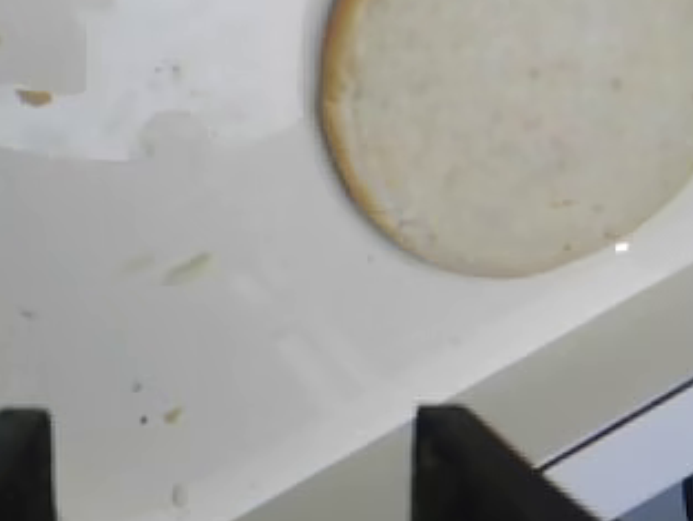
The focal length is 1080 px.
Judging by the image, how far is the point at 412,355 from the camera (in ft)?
0.84

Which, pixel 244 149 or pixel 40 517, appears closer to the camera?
pixel 40 517

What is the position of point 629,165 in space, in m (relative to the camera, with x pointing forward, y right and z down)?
(0.247, 0.062, -0.021)

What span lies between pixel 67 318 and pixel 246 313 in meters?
0.04

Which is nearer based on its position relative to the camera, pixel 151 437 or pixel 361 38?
pixel 361 38

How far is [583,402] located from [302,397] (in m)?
0.07

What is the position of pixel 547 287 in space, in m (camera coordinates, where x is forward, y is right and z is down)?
(0.264, 0.047, 0.006)

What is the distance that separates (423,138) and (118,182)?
0.06m

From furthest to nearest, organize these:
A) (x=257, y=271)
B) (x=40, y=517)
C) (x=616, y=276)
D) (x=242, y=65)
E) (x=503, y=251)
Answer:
1. (x=616, y=276)
2. (x=503, y=251)
3. (x=257, y=271)
4. (x=242, y=65)
5. (x=40, y=517)

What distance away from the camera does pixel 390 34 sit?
0.21 m

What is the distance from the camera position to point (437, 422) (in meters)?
0.11

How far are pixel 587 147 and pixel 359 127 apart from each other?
0.179 feet

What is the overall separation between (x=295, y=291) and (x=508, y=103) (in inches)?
2.33

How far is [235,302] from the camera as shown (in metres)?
0.23

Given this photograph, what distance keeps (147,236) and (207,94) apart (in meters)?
0.03

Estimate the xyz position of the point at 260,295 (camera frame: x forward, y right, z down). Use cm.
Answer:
(23.0, -1.8, 0.8)

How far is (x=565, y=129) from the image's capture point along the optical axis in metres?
0.24

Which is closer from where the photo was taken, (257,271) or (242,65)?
(242,65)

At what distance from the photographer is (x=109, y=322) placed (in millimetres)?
217

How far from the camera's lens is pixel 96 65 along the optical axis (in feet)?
0.64

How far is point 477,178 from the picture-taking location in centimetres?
23.5

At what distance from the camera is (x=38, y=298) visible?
0.683ft

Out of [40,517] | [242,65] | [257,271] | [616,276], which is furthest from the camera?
[616,276]
